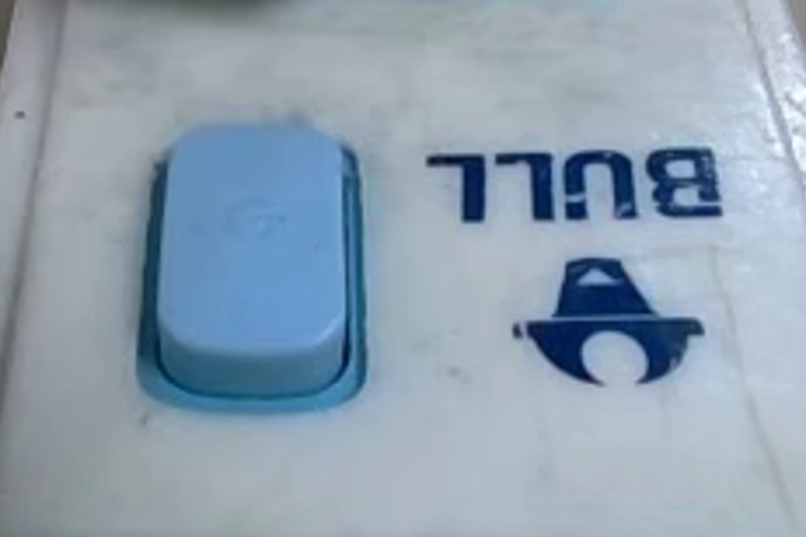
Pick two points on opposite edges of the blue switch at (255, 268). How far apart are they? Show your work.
Real size ≈ 1.2 cm
Endpoints: (151, 268), (357, 268)
Size in pixels = 357 − 151 = 206 px
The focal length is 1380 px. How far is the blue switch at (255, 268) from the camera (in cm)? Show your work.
Depth = focal length × real size ÷ size in pixels = 1380 × 1.2 ÷ 206 = 8.0 cm
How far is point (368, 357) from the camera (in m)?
0.081
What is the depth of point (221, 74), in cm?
9.6
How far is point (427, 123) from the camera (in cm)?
9.3
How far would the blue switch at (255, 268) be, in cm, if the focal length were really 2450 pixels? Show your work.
Depth = focal length × real size ÷ size in pixels = 2450 × 1.2 ÷ 206 = 14.3 cm
